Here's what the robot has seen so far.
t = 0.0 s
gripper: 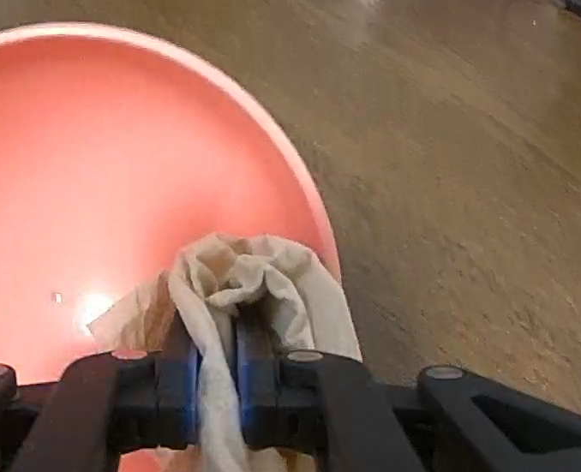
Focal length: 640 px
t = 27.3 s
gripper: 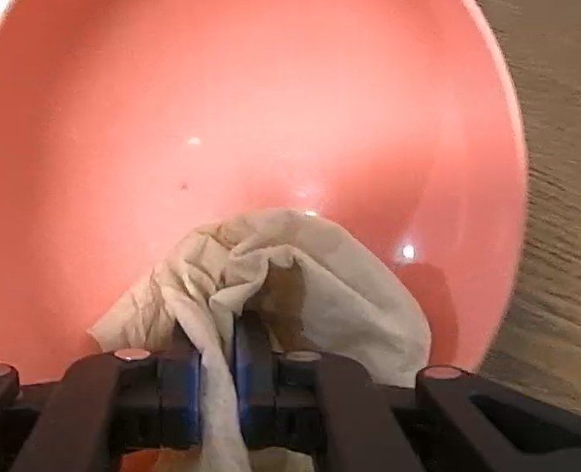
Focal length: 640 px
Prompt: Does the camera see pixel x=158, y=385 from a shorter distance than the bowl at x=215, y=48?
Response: yes

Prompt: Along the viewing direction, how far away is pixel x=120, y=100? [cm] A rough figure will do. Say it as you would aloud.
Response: sixteen centimetres

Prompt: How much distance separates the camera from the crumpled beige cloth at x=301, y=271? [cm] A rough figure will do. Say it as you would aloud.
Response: fourteen centimetres

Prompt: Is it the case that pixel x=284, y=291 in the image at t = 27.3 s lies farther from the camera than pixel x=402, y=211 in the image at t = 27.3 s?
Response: no

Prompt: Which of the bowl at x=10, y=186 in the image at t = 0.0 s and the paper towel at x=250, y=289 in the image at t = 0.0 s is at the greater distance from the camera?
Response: the bowl

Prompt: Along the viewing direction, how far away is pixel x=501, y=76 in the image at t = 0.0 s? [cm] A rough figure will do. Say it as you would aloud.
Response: thirty-eight centimetres

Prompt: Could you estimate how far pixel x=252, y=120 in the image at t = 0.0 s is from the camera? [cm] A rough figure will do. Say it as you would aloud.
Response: sixteen centimetres

